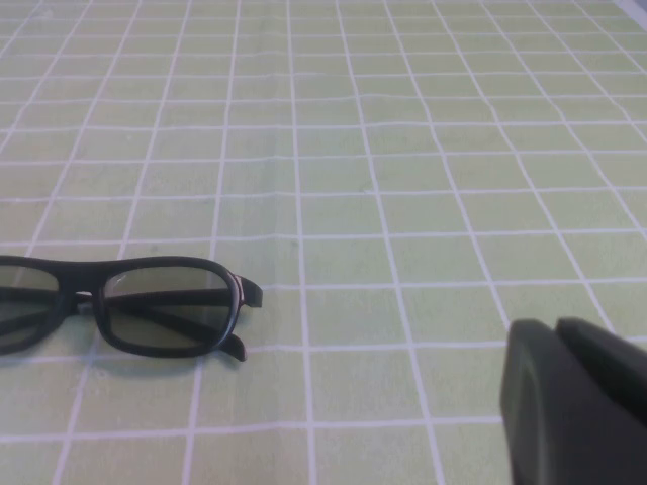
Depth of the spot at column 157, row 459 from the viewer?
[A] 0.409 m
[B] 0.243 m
[B] 0.243 m
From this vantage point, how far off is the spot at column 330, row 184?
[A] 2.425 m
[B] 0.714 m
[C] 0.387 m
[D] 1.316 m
[C] 0.387 m
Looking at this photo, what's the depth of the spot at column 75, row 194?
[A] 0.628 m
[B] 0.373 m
[B] 0.373 m
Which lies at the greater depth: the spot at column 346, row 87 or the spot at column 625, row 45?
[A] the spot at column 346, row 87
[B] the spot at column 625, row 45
[B] the spot at column 625, row 45
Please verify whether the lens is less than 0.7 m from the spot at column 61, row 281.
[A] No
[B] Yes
[B] Yes
